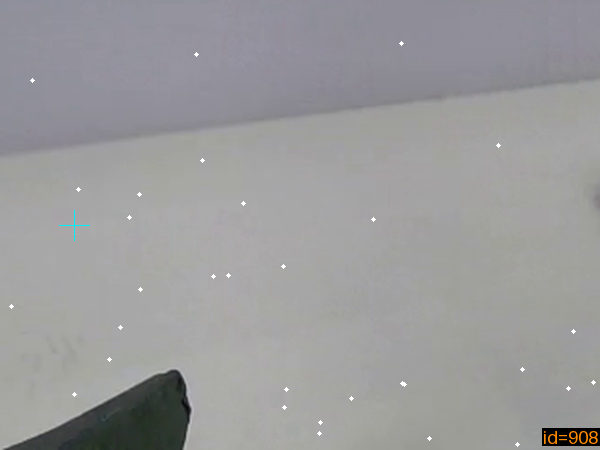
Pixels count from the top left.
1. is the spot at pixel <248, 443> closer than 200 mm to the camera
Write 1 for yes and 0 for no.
0
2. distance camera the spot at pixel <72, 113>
Around 691 mm.
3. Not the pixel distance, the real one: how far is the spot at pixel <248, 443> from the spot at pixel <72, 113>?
Around 355 mm.
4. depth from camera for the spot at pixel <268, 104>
Around 748 mm.
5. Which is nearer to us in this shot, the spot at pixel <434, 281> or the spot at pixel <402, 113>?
The spot at pixel <434, 281>.
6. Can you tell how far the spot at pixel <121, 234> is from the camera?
Around 637 mm.
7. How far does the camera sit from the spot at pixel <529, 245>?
Around 658 mm.
